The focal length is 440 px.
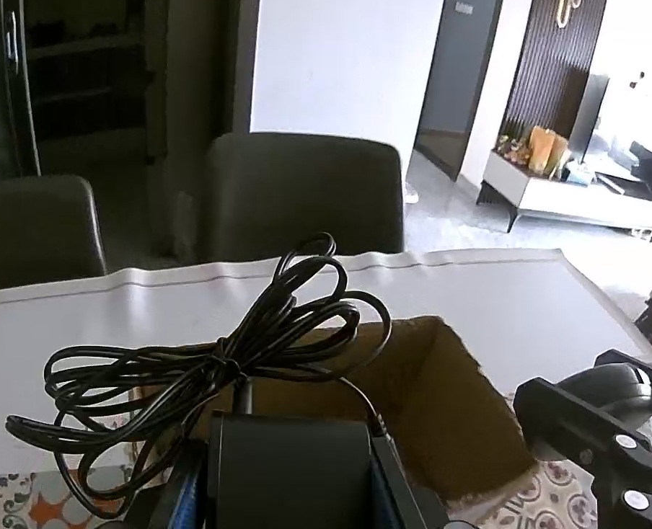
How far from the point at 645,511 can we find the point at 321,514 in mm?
78

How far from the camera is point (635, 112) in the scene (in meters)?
2.714

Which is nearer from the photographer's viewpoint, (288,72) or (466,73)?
(288,72)

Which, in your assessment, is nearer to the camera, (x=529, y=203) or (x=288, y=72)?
(x=288, y=72)

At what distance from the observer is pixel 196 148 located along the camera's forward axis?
1.539m

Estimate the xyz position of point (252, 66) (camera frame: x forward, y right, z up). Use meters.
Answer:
(1.236, -0.205, 0.606)

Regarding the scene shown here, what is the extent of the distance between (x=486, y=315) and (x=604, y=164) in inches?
126.58

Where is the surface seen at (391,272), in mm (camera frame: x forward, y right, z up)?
(662, 98, -10)

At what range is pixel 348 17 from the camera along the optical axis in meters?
1.236

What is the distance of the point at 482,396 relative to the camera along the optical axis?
294mm

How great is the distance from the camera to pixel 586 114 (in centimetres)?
265.7

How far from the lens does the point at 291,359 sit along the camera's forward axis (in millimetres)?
125

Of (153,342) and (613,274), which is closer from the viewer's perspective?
(153,342)

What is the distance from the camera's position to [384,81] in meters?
1.414

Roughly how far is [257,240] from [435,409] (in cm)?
51.9

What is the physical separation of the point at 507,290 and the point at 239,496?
670mm

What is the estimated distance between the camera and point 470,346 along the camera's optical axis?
0.552 m

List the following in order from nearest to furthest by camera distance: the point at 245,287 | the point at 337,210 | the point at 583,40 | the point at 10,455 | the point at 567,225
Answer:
1. the point at 10,455
2. the point at 245,287
3. the point at 337,210
4. the point at 583,40
5. the point at 567,225

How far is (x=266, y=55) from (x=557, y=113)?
7.538ft

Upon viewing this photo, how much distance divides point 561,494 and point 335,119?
1303 mm

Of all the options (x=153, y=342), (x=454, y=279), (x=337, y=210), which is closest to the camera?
(x=153, y=342)

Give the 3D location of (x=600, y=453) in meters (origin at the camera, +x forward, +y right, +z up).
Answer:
(0.102, 0.081, -0.050)

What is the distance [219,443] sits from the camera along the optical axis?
0.315 ft
